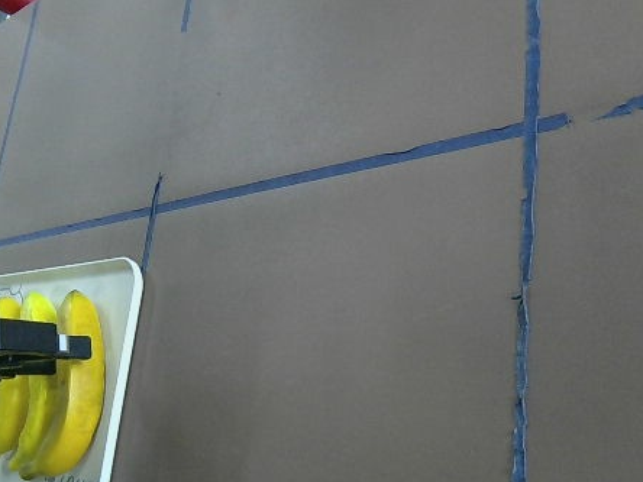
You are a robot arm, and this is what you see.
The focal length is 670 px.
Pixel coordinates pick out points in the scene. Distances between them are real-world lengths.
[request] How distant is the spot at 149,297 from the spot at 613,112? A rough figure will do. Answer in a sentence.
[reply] The spot at 613,112 and the spot at 149,297 are 44 centimeters apart.
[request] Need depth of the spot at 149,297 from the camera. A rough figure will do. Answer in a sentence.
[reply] Seen from the camera, the spot at 149,297 lies at a depth of 65 centimeters.
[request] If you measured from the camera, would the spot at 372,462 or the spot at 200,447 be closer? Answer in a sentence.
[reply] Between the spot at 200,447 and the spot at 372,462, the nearer to the camera turns out to be the spot at 372,462.
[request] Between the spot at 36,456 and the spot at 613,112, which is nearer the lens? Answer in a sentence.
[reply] Between the spot at 613,112 and the spot at 36,456, the one that comes first in depth is the spot at 613,112.
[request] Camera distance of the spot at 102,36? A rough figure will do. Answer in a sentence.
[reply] The camera sees the spot at 102,36 at a depth of 87 centimeters.
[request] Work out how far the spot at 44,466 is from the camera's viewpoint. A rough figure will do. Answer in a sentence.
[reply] The range from the camera to the spot at 44,466 is 63 centimeters.
